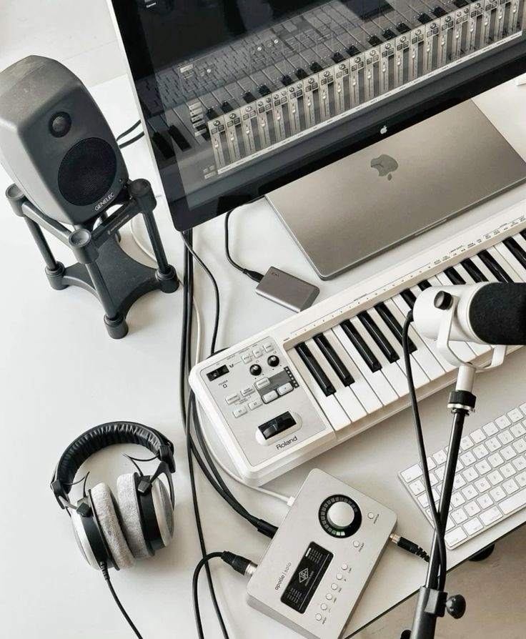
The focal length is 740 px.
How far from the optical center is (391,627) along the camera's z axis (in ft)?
4.49

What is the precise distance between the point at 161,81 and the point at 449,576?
3.55 feet

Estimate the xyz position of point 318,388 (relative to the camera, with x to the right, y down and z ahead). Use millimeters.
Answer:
(67, 83, 889)

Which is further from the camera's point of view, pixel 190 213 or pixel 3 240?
pixel 3 240

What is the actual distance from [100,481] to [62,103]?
441 millimetres

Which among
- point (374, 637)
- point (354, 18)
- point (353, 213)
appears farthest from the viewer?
point (374, 637)

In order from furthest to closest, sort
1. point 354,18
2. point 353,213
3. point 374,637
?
point 374,637 > point 353,213 > point 354,18

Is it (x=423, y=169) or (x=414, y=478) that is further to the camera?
(x=423, y=169)

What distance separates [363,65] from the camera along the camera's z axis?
90cm

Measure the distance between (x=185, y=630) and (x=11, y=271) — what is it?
1.86 feet

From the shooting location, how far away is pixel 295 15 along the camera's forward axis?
0.81 meters

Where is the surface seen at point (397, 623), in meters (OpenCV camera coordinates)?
(0.25, 0.56, 1.37)

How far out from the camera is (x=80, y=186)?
85 cm

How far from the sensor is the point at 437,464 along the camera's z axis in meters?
0.86

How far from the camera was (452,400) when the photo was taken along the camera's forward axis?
2.01 ft

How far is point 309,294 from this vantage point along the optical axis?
3.27ft

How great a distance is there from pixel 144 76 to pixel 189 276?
0.33m

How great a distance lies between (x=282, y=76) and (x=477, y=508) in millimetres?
544

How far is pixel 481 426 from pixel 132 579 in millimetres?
445

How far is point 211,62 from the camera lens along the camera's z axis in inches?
31.5

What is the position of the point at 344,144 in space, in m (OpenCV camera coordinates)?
(0.11, -0.23, 0.96)

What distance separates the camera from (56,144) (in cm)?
80

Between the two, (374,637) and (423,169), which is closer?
(423,169)
